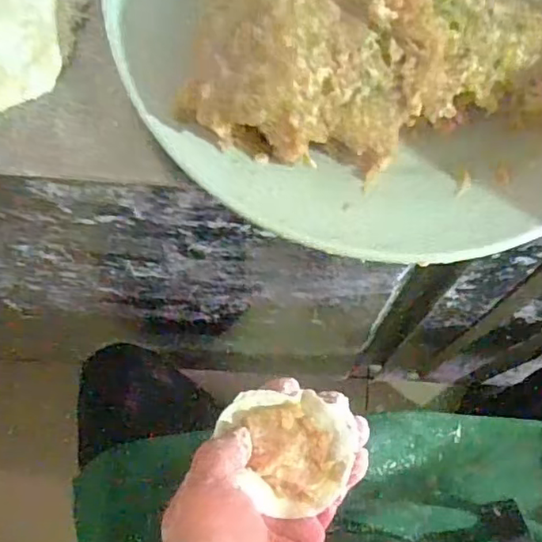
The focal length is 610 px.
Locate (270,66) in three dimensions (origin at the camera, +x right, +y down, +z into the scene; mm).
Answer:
(2, -80, 270)

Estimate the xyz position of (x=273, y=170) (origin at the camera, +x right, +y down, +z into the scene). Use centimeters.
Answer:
(0.3, -4.6, 31.1)

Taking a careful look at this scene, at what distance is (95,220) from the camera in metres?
0.414

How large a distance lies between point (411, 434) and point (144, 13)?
1.312 feet

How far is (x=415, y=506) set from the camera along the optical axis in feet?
1.570

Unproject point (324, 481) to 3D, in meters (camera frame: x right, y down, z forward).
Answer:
(0.031, 0.119, 0.324)

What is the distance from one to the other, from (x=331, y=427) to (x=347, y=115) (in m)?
0.161

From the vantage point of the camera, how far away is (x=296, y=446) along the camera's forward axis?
33.0 centimetres

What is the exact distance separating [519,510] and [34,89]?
449 millimetres

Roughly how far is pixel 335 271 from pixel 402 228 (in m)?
0.188

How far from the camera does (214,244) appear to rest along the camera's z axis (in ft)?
1.445

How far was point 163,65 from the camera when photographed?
327 millimetres

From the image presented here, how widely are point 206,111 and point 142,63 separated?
5.4 cm

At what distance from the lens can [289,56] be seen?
0.886 ft

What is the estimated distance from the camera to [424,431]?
55.1 centimetres

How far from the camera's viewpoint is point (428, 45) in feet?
0.890

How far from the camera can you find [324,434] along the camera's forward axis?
33.1cm

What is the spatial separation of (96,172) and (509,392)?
54.0 cm
